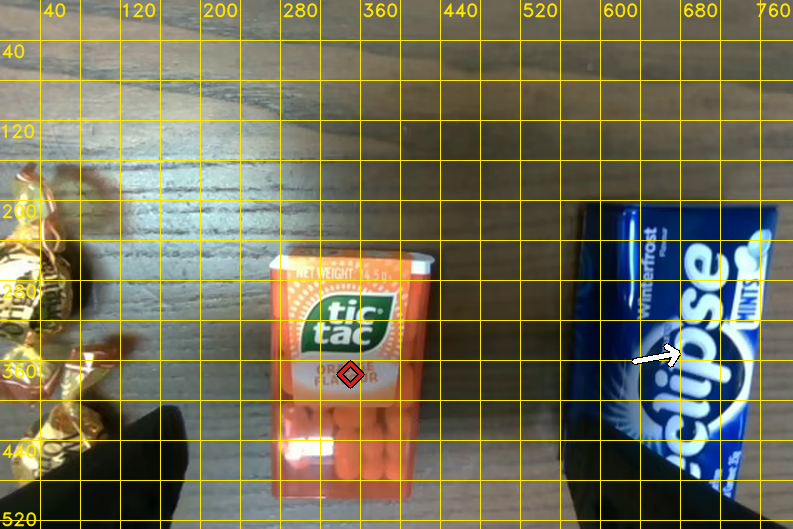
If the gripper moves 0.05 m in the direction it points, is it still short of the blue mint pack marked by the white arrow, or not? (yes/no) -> No
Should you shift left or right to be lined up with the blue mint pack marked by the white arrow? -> Right
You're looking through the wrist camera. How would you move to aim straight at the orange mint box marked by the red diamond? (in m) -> 0.005 m to the left, then 0.001 m up
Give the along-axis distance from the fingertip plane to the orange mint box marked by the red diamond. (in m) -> 0.019 m
